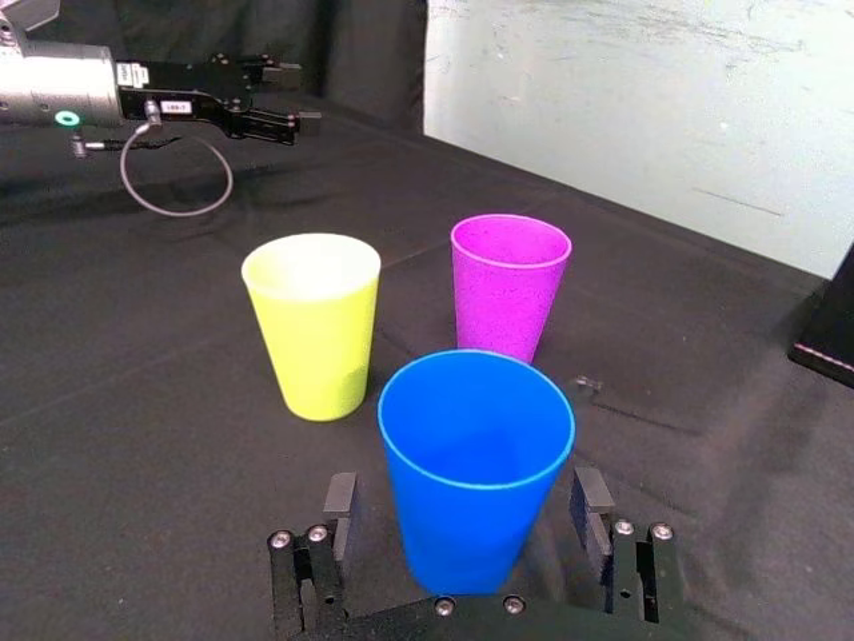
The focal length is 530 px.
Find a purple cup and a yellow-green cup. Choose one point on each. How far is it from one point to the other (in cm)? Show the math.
Purple cup: pixel (509, 273), depth ≈ 25.4 cm
Yellow-green cup: pixel (310, 281), depth ≈ 27.5 cm
Offset across the image ≈ 10.1 cm
Depth offset = 27.5 − 25.4 = 2.1 cm
Straight-line distance = √(offset across the image² + depth offset²) = √(10.1² + 2.1²) = 10.3 cm
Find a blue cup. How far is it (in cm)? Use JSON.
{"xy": [478, 430], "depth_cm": 21.4}
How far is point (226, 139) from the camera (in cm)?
65.8
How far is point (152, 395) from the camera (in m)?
0.284
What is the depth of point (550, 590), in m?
0.207
